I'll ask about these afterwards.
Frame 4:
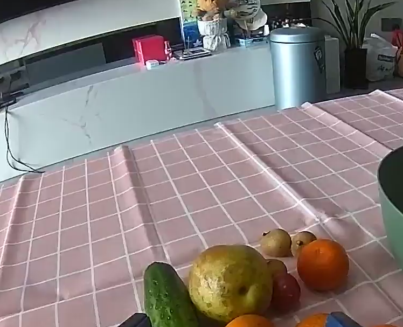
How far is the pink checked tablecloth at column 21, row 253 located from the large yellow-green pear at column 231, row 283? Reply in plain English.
Looks like 289 mm.
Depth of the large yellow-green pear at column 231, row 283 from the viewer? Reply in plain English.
Roughly 262 mm.
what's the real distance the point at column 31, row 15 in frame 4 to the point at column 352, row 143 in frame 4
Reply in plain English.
The distance is about 1681 mm.
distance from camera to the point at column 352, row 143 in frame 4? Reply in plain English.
About 555 mm.
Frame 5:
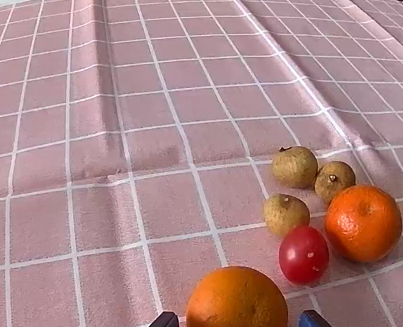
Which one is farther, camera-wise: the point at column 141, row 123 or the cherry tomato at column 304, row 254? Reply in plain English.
It's the point at column 141, row 123.
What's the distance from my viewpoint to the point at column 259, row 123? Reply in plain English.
288 mm.
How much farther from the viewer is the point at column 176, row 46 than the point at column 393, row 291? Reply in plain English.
My estimate is 170 mm.
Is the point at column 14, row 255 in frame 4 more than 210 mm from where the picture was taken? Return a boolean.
true
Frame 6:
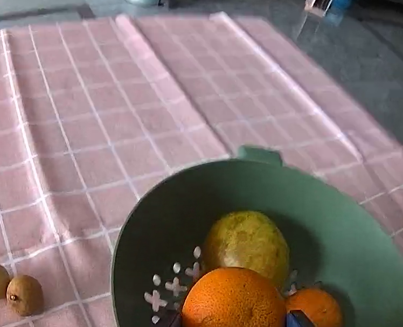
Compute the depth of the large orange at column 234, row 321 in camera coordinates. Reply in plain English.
Close to 129 mm.
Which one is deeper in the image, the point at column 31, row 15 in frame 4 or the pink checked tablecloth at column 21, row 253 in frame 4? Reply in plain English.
I'd go with the point at column 31, row 15 in frame 4.
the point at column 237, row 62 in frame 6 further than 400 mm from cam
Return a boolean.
true
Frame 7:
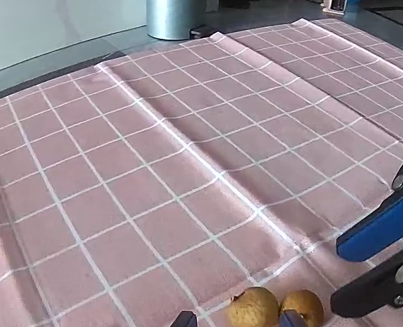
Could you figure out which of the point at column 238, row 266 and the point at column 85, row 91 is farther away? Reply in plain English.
It would be the point at column 85, row 91.
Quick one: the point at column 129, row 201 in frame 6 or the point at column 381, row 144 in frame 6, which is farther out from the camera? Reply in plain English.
The farther one is the point at column 381, row 144 in frame 6.
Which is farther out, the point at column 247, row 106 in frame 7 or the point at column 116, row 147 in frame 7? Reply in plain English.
The point at column 247, row 106 in frame 7 is the farther one.
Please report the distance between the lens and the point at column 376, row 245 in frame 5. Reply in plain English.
189 mm.
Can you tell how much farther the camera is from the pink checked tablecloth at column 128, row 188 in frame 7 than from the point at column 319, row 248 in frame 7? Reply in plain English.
Approximately 48 mm.
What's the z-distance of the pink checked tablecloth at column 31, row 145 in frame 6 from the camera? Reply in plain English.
It's about 334 mm away.
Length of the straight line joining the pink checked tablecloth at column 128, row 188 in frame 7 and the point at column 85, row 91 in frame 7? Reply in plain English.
170 mm or so.
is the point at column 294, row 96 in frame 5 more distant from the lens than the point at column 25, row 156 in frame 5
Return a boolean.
true
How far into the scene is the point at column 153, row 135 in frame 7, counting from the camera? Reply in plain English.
Roughly 353 mm from the viewpoint.
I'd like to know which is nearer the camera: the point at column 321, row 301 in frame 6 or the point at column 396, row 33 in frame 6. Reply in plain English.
The point at column 321, row 301 in frame 6 is closer to the camera.
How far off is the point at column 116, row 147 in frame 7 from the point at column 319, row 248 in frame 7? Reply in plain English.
Close to 187 mm.
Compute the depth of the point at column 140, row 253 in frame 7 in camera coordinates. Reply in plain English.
I'd say 251 mm.
